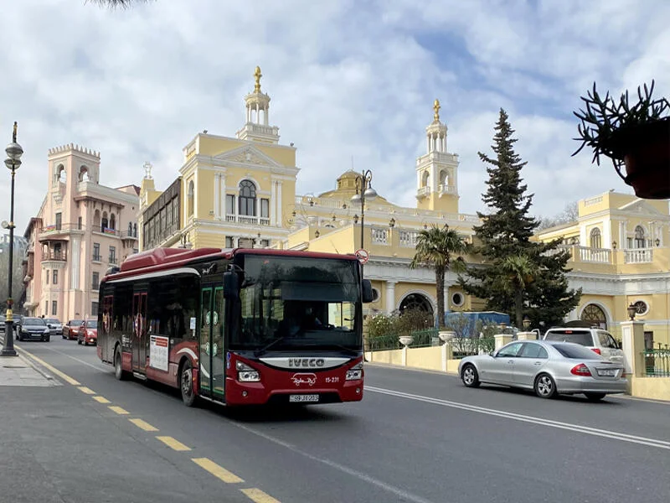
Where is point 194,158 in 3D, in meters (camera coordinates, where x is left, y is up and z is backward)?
(10.83, 7.21, -54.25)

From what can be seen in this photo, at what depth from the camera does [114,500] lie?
20.5 ft

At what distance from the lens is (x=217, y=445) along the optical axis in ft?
29.9

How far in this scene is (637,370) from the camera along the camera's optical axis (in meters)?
19.7

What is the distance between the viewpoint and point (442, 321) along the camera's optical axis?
3438 centimetres

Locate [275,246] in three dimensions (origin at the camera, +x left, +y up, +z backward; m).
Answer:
(4.32, 0.40, -51.44)

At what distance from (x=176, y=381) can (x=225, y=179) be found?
4268 cm

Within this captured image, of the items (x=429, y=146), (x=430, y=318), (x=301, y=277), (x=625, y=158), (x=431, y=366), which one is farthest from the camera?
(x=429, y=146)

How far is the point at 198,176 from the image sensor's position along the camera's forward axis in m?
54.1

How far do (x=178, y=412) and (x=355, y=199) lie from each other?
20.0 meters

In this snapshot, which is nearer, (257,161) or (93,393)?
(93,393)

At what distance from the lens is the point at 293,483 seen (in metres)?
7.06

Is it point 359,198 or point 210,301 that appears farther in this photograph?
point 359,198

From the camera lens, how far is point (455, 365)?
84.8 ft

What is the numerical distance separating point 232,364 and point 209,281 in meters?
1.87

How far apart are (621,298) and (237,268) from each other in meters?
38.1

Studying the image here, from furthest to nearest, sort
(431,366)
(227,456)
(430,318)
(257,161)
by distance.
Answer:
(257,161), (430,318), (431,366), (227,456)

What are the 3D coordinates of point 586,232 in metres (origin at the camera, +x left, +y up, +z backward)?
(-21.05, 1.58, -58.75)

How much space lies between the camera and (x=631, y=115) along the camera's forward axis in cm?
239

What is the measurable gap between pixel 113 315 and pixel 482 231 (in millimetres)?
26712

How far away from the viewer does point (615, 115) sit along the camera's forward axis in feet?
7.91

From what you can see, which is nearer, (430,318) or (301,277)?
(301,277)

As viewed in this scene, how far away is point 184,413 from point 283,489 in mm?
5640
